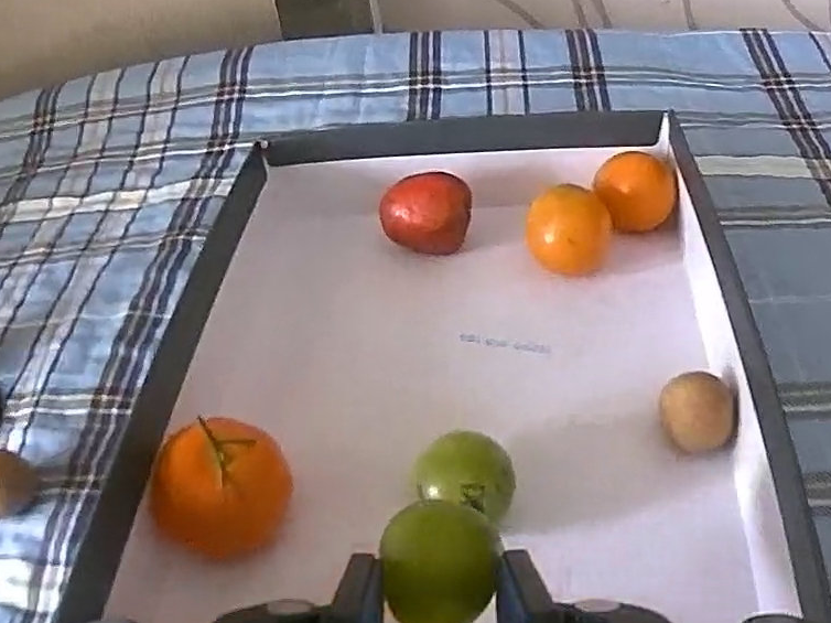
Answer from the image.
Figure out whether the brown fruit at (698, 408) or the tray is nearer the camera. -> Closer: the brown fruit
how wide would u say the red fruit at (422, 214) is -> My estimate is 1.4 inches.
Find the distance between the red fruit at (422, 214) and the camera. -> Around 11.9 inches.
What's the depth to the green fruit at (441, 548)? -> I'd say 5.6 inches.
